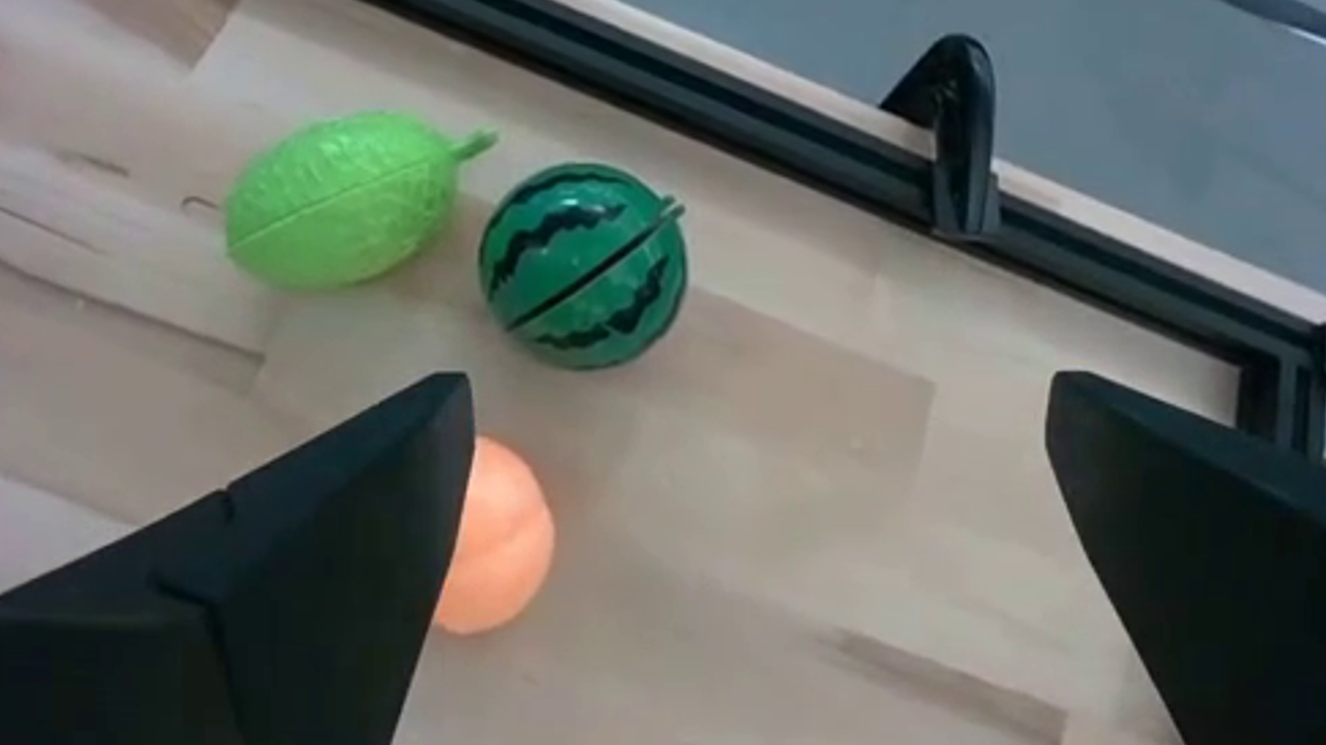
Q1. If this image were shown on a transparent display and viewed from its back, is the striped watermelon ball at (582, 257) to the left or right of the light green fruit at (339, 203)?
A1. Left.

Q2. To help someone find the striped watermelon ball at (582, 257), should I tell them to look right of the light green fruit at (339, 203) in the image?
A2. Yes.

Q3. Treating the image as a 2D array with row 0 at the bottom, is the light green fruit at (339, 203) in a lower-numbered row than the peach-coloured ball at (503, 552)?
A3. No.

